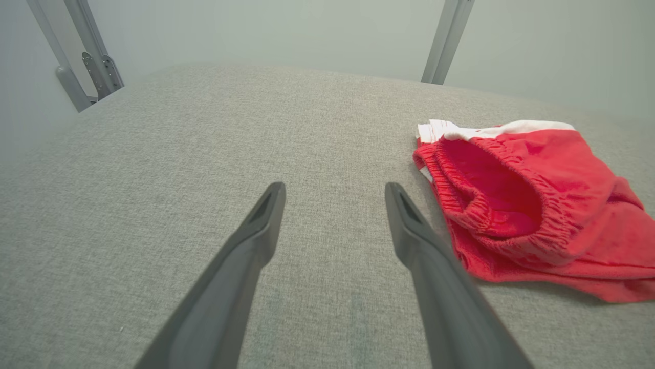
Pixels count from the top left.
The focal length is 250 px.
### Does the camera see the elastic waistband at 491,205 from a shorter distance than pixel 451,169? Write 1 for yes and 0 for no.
1

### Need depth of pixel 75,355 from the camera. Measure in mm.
120mm

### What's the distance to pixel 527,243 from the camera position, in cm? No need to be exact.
13cm

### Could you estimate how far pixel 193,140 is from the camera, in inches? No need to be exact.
9in

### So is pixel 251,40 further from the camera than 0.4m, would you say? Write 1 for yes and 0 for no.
1

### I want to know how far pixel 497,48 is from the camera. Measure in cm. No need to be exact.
65cm

